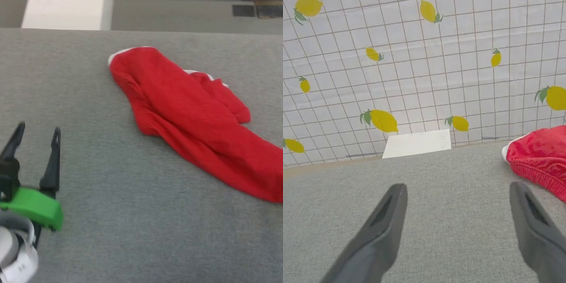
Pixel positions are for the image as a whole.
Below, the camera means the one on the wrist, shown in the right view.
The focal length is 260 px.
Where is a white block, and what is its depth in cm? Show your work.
Location: (419, 143)
Edges: (385, 147), (450, 139)
Span in pixels = √((450 - 385)² + (147 - 139)²) = 65 px
True span ≈ 21.7 cm
Distance from the camera = focal length × true span / span in pixels = 260 × 21.7 / 65 = 86.8 cm
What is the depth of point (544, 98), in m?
0.852
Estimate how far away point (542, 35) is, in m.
0.737
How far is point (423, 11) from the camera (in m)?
0.687
